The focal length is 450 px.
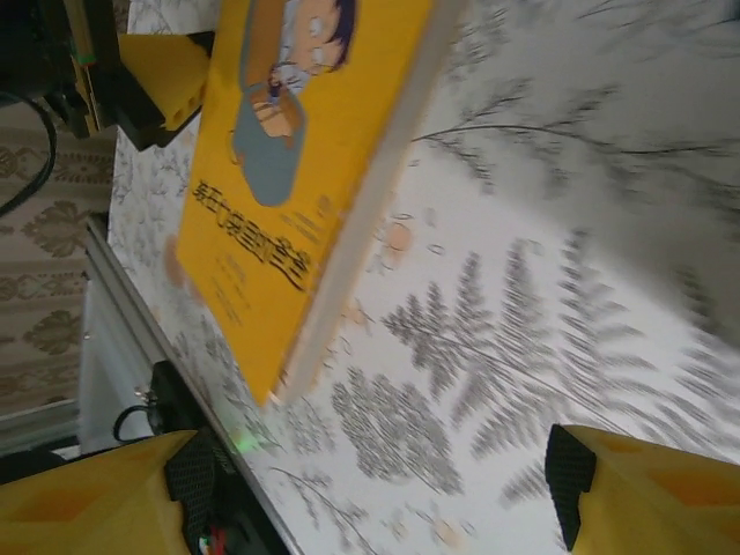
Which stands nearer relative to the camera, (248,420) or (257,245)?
(257,245)

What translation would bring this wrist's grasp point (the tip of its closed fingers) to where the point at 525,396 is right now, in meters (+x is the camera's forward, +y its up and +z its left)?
(0.060, -0.005, -0.051)

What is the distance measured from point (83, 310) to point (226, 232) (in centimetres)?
39.3

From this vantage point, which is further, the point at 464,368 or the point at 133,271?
the point at 133,271

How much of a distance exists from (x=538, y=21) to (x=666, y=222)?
2.82 inches

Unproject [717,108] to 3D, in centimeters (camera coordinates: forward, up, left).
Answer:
(11.0, 4.1, -8.4)

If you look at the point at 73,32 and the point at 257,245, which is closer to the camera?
the point at 73,32

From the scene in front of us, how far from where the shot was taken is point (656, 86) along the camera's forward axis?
0.118m

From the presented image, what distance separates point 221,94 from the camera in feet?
0.778

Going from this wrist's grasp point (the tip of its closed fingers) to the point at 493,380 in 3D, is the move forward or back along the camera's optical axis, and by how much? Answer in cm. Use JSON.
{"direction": "forward", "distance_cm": 6.8}

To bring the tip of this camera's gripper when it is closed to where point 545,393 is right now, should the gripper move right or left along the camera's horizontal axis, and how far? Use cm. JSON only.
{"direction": "right", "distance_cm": 5.5}

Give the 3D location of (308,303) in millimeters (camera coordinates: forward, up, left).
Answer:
(199, -12, 29)

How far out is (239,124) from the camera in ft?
0.741

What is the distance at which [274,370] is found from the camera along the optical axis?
0.722ft

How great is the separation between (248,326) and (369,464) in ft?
0.302

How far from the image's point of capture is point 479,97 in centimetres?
15.3

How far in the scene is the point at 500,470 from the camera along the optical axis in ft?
0.535

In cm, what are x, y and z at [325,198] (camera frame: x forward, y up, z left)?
(18.5, 3.2, 2.0)

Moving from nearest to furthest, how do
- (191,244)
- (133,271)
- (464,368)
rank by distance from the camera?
1. (464,368)
2. (191,244)
3. (133,271)

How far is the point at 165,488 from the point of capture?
0.245 feet

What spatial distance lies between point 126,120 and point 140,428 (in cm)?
30.1

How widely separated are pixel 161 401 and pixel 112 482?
326mm

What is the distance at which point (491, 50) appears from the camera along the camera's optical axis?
14.8 centimetres

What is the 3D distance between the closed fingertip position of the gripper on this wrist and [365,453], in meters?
0.129

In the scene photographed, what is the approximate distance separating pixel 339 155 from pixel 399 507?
15.5 centimetres

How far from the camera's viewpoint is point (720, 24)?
0.353 ft

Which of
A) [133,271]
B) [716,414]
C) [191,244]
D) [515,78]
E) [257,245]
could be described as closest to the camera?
[716,414]
